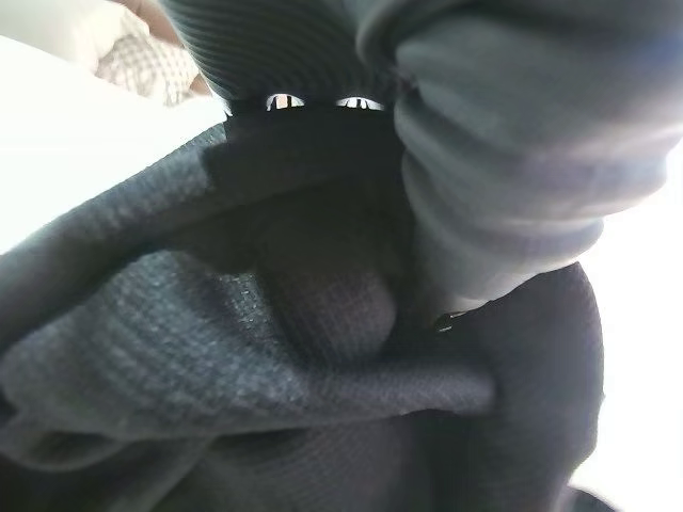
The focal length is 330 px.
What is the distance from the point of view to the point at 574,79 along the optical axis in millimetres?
39

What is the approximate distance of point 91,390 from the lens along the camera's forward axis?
0.204ft

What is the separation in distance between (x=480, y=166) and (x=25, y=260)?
0.086m

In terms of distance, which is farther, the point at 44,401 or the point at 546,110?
the point at 44,401

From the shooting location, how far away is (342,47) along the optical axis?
60 millimetres

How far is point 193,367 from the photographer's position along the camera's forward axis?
62 mm

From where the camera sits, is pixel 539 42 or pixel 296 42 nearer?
pixel 539 42

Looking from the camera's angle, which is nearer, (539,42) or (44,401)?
(539,42)

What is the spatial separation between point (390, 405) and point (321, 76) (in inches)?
2.59

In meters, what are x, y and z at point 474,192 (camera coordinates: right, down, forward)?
(0.023, -0.015, 0.062)

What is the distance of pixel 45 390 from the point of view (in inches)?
2.49

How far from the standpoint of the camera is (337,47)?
0.061 meters

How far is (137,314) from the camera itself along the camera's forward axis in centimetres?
6.3

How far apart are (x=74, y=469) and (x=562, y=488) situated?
0.115 meters

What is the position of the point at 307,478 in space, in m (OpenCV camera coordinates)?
(-0.008, 0.042, 0.069)

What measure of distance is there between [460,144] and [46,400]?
0.294 ft

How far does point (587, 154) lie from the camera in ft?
0.164

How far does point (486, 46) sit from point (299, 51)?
3.6cm

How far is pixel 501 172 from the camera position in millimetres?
55

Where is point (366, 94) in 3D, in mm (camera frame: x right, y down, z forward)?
(4, -36, 68)

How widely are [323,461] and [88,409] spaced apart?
46 millimetres
